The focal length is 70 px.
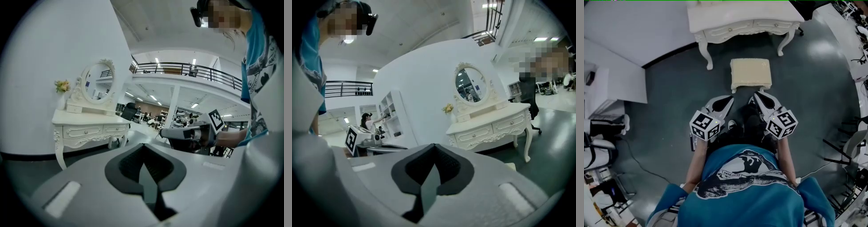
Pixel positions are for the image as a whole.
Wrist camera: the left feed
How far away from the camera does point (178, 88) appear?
240.0 cm

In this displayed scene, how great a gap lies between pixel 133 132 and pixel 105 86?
7.566ft

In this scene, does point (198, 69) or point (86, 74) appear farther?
point (198, 69)

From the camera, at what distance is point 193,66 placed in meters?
2.430

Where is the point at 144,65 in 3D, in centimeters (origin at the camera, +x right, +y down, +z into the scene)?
(8.5, -280.3, 342.1)

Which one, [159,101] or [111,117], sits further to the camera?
[159,101]

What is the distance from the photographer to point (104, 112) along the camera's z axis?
0.977 meters

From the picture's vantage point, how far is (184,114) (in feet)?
7.978

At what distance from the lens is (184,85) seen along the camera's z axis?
7.530 feet

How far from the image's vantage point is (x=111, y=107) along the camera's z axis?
1.131 metres

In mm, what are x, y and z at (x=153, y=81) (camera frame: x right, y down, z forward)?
(487, -1487, 2962)

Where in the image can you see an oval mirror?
[99, 81]

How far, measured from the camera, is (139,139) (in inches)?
90.17

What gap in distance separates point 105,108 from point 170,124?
2.247m

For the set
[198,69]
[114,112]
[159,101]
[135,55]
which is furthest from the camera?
[159,101]

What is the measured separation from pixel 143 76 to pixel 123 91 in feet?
6.479

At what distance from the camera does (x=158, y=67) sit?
3.064 metres

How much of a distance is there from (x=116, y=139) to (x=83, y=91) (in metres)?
1.490
